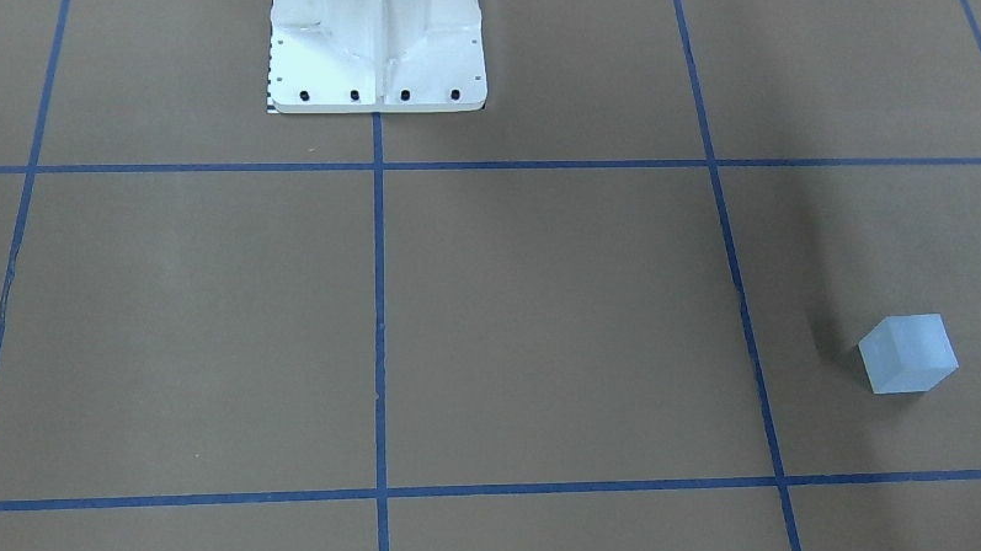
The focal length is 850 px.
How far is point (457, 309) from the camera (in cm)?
92.0
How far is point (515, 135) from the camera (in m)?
1.02
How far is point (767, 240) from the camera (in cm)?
97.9
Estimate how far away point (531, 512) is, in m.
0.83
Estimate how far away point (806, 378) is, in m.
0.91
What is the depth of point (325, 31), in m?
1.05
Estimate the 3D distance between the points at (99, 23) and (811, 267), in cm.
91.3
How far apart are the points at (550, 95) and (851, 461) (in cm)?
55.8
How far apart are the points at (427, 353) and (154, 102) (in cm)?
46.5
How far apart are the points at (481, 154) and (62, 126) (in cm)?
49.5
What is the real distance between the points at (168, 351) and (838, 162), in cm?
81.7
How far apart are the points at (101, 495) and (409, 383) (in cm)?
31.9
